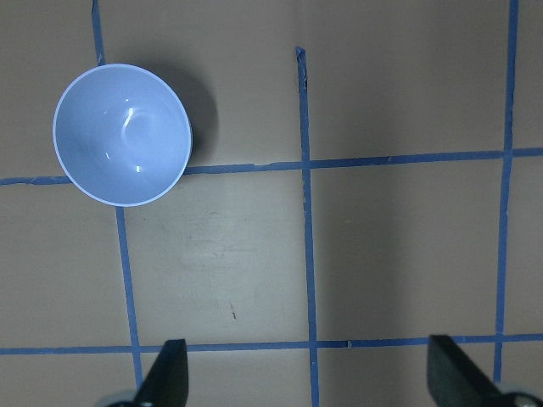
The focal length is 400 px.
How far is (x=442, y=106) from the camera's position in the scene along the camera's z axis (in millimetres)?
465

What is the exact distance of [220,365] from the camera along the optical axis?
55.5cm

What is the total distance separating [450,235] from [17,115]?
1.826ft

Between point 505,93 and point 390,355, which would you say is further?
point 390,355

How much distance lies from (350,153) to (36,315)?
1.580 feet

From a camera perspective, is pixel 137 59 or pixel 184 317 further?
pixel 184 317

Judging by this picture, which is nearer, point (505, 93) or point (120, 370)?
point (505, 93)

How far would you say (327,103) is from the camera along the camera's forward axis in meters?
0.469

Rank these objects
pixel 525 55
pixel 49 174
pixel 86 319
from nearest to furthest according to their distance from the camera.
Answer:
pixel 525 55 → pixel 49 174 → pixel 86 319

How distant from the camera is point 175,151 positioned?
48.5 cm

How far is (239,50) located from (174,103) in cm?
9.7

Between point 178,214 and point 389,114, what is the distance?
0.948ft

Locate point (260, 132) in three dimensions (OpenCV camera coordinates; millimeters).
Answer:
(-22, -84, 481)

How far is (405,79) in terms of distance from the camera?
0.459 m

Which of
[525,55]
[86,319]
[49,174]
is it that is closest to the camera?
[525,55]

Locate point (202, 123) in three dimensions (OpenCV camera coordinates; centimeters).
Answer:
(-9.2, -9.6, 48.1)

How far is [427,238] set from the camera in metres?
0.503

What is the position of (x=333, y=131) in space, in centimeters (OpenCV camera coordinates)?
(6.5, -8.5, 47.7)

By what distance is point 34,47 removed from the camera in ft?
1.522

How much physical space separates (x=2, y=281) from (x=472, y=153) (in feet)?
2.083

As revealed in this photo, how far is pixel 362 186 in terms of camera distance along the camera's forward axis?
1.610 feet

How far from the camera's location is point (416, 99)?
464 mm

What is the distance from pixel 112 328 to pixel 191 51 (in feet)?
1.260
